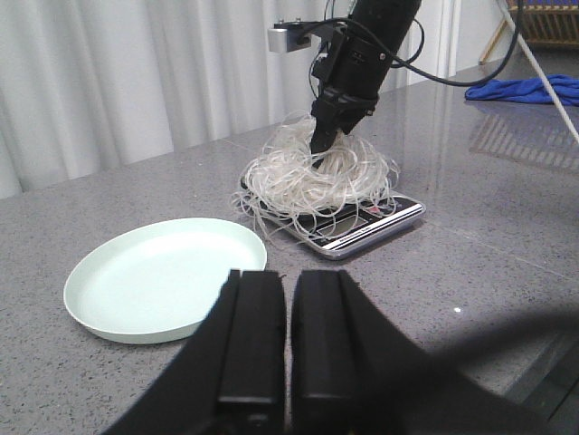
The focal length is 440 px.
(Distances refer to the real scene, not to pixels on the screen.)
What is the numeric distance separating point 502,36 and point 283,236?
1.127 meters

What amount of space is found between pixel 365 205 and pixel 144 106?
1.500 feet

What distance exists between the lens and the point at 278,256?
45.7 centimetres

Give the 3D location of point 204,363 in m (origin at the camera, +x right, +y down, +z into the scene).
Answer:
(-0.014, 0.028, 0.075)

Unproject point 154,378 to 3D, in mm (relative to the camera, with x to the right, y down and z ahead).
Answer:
(-99, 132, 326)

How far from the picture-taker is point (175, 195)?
631 millimetres

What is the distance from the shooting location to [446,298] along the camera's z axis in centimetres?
38.4

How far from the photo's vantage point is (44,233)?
0.555 m

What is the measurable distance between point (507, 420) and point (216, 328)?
0.050 meters

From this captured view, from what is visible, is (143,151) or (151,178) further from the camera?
(143,151)

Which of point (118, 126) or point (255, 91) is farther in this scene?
point (255, 91)

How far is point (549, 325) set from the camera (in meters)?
0.346

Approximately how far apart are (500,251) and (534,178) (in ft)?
0.653

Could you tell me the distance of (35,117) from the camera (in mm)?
685

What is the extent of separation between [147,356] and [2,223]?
37.3cm

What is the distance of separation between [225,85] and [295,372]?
2.658ft

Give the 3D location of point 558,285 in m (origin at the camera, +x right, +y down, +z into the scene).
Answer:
(0.233, 0.077, 0.388)

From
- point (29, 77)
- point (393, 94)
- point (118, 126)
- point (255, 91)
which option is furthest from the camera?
point (393, 94)

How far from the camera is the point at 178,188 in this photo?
653 millimetres

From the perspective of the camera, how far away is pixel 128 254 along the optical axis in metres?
0.473

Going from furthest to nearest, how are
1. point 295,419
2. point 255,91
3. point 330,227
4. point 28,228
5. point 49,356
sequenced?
point 255,91 → point 28,228 → point 330,227 → point 49,356 → point 295,419

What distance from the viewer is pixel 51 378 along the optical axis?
1.099ft

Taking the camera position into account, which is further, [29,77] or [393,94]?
[393,94]
